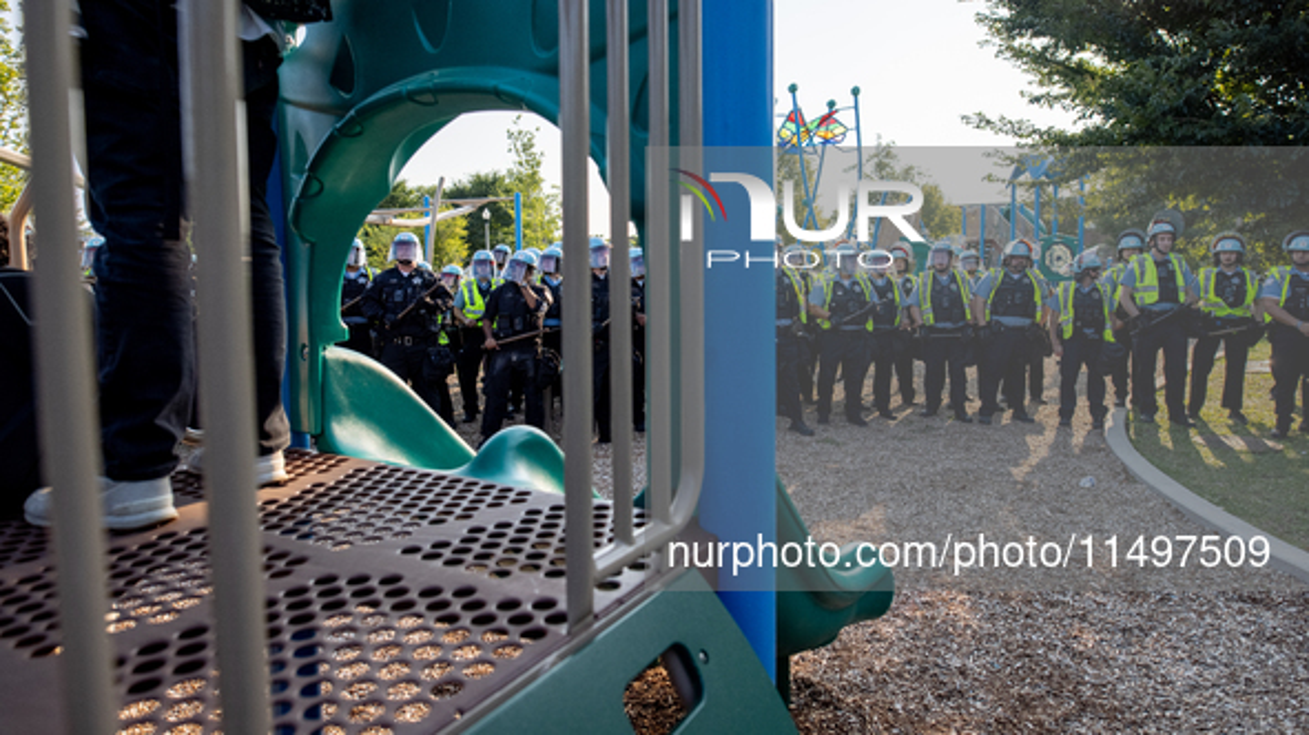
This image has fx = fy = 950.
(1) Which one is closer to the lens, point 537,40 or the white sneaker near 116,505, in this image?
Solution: The white sneaker near 116,505.
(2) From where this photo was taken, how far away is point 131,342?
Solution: Approximately 1.87 m.
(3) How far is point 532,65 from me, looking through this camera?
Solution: Approximately 2.36 m.
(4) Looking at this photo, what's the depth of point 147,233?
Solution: Approximately 1.88 m.
